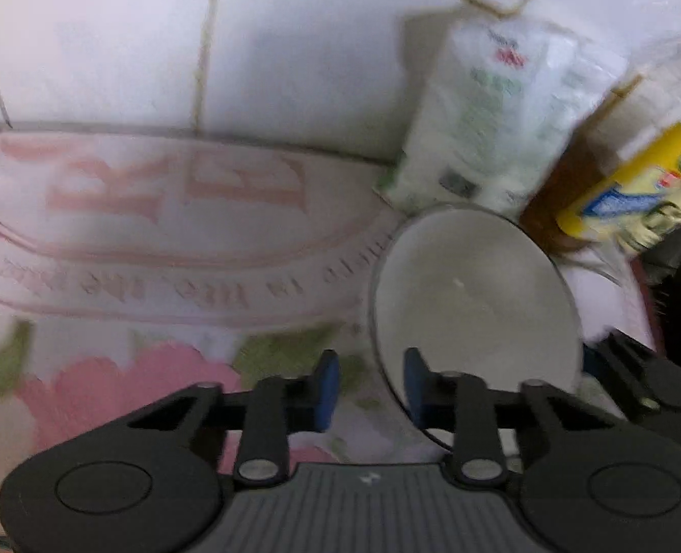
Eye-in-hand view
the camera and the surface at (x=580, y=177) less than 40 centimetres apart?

Yes

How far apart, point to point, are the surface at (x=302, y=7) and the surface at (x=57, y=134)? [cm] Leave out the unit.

17.1

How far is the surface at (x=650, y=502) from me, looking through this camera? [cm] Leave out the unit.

3.9

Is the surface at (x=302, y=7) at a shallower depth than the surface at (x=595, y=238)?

Yes

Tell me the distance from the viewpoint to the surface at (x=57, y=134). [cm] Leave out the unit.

18.2

